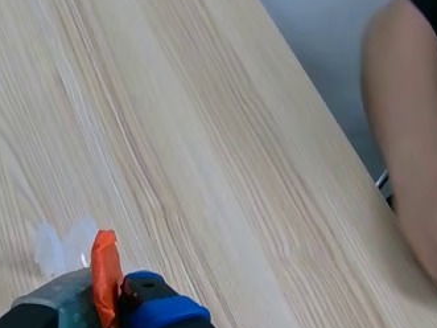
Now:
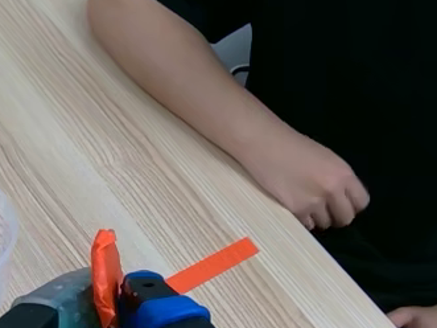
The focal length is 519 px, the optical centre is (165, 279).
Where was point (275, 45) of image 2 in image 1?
out of view
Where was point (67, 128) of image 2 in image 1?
[241, 198]
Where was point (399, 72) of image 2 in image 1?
out of view
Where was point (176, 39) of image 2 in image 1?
[399, 120]
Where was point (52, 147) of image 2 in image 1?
[220, 219]
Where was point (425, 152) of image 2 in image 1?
out of view
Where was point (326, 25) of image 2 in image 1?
out of view
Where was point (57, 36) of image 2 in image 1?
[241, 75]
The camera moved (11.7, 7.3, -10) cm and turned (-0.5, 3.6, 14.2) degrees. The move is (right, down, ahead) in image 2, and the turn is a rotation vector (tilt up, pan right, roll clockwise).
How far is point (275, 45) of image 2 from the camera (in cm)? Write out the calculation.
Match in image 1: out of view, so can't triangulate
Depth ~ 54.7 cm
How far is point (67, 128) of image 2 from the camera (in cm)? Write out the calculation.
Match in image 1: (241, 198)
Lens distortion: small
Corrected for the turn = (241, 198) rotated by (0.5, -3.6, -14.2) degrees = (186, 182)
Parallax in x = 186 - 67 = 119 px
Pixels from centre = 186 - 165 = 21 px
Depth = (focal length * move right - pixels from centre * move ahead) / parallax = (519 * 11.7 - 21 * (-10)) / 119 = (6072.3 - (-210)) / 119 = 6282.3 / 119 = 52.8 cm
